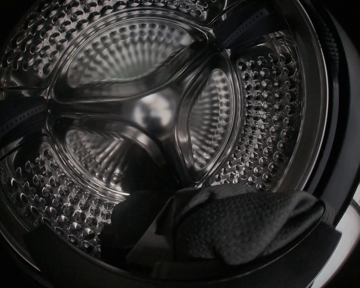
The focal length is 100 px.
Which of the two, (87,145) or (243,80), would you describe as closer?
(87,145)

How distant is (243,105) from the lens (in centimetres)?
25.8

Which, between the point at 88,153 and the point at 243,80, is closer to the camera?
the point at 88,153

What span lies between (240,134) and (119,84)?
0.334 metres

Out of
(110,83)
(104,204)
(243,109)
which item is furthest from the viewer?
(243,109)

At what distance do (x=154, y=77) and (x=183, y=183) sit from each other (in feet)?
0.858

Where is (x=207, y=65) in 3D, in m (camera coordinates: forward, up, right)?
(0.198, 0.190, 0.067)

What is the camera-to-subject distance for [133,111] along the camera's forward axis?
17.0 cm

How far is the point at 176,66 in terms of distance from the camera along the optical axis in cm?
16.9

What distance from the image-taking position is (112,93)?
0.151m

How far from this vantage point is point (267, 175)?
18.3cm

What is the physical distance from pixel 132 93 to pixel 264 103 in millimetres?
298

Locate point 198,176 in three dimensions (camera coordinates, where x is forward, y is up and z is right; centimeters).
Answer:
(28.7, -9.6, 5.4)

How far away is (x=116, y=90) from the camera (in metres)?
0.151

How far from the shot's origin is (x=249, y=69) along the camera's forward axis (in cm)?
18.5

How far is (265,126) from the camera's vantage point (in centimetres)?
20.5

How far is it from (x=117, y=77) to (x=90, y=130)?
0.119 meters

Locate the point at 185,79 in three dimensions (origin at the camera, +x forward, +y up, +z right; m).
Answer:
(0.179, 0.129, 0.010)

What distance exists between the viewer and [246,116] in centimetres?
25.8

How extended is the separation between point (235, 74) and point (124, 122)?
0.310m

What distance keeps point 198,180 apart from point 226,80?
0.307 meters

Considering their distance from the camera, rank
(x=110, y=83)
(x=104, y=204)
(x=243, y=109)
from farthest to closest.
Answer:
(x=243, y=109)
(x=104, y=204)
(x=110, y=83)
